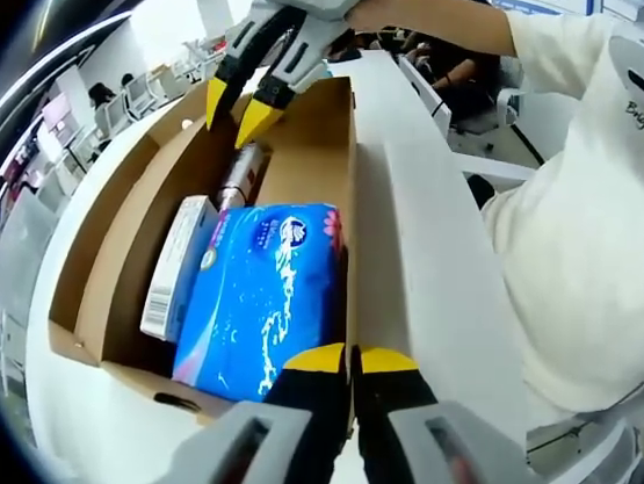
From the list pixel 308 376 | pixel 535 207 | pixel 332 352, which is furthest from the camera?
pixel 535 207

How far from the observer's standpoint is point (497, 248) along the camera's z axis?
21.9 centimetres

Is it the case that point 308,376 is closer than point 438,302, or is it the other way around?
point 308,376

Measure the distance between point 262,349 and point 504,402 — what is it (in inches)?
6.85

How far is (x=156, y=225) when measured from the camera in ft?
0.528

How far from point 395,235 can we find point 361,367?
14.4cm

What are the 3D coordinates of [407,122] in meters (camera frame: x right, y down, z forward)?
(0.118, -0.170, 0.301)

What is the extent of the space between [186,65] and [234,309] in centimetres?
456.5

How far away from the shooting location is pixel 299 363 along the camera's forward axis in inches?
3.45

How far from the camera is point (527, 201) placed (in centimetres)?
20.1

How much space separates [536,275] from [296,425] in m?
0.231

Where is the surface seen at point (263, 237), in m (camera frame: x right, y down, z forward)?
(-0.037, -0.003, 0.153)

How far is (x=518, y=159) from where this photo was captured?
1070 mm

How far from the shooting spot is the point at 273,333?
0.121 meters

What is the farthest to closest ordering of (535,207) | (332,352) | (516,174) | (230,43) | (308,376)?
(516,174)
(535,207)
(230,43)
(332,352)
(308,376)

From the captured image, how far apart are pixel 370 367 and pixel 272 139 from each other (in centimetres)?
28.2

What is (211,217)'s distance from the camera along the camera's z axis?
0.189 metres

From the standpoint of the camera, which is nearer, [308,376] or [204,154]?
[308,376]

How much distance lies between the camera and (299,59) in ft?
0.456

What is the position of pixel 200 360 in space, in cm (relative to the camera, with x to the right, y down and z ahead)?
(-7.3, 6.9, 11.9)

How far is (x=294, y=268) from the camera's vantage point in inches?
5.48

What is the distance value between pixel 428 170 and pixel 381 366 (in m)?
0.228
